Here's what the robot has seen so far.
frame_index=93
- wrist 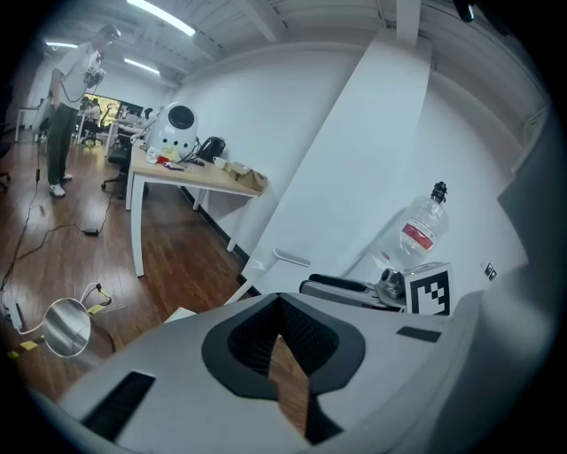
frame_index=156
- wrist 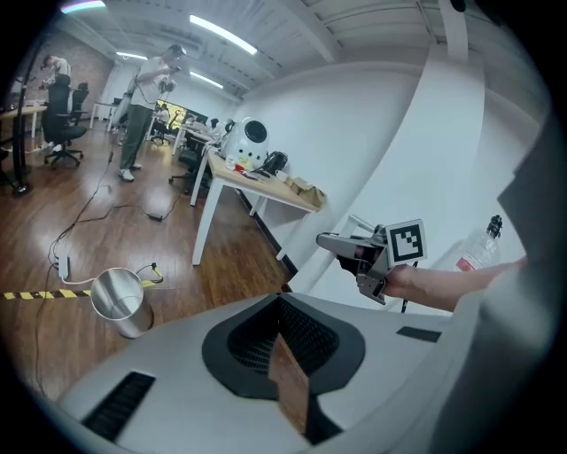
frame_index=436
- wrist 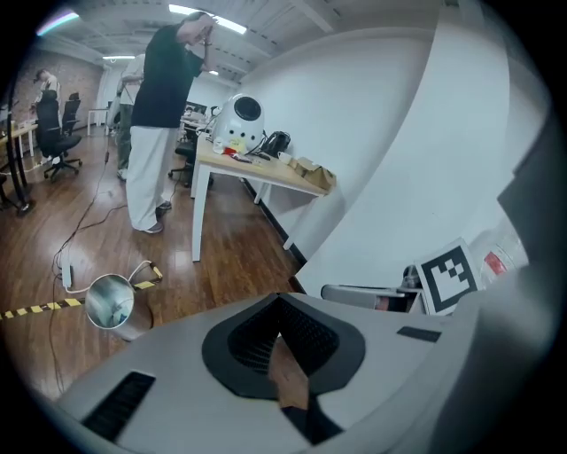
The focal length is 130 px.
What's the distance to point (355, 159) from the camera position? The camera is 2.9 ft from point (355, 159).
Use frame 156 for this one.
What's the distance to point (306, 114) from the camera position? Its depth is about 5.1 ft.
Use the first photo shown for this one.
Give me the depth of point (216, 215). It's about 5.2 ft away.
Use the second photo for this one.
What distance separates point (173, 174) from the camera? That's 6.0 ft.
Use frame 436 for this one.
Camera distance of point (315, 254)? It's about 3.0 ft away.
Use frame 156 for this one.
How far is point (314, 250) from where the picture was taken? Maybe 4.1 ft.
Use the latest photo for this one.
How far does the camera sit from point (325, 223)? Roughly 3.7 ft from the viewpoint.
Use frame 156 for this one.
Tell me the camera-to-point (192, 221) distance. Roughly 4.2 ft from the viewpoint.
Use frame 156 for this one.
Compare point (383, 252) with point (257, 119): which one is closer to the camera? Point (383, 252) is the nearer one.
